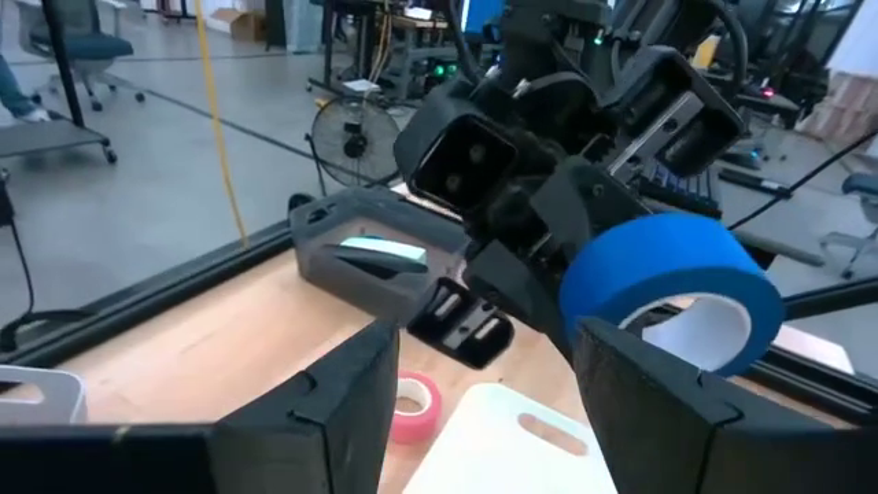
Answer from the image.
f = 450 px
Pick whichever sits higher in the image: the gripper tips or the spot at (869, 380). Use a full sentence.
In the image, the gripper tips appear higher than the spot at (869, 380).
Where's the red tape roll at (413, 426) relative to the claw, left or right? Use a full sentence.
Measured against the claw, the red tape roll at (413, 426) lies left.
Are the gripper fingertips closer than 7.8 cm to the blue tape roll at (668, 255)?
Yes
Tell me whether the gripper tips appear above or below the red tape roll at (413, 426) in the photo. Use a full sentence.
In the photo, the gripper tips are above the red tape roll at (413, 426).
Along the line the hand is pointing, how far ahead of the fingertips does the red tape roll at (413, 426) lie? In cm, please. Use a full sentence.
The fingertips would draw even with the red tape roll at (413, 426) after a forward move of 20.7 cm.
